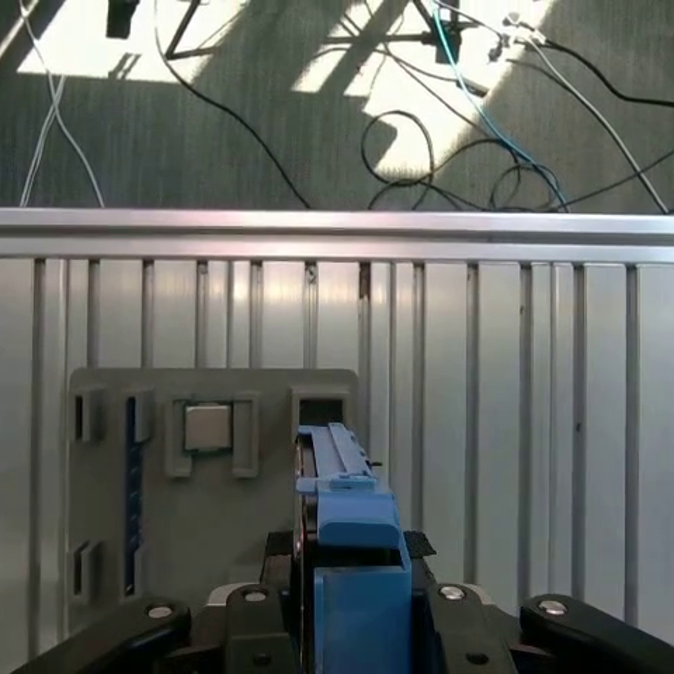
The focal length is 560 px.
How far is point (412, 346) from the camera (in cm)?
41.2
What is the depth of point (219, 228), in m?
0.410
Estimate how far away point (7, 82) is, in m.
1.254
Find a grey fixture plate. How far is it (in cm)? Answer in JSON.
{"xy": [211, 535], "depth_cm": 39.6}
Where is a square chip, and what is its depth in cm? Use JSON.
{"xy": [205, 424], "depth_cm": 38.9}
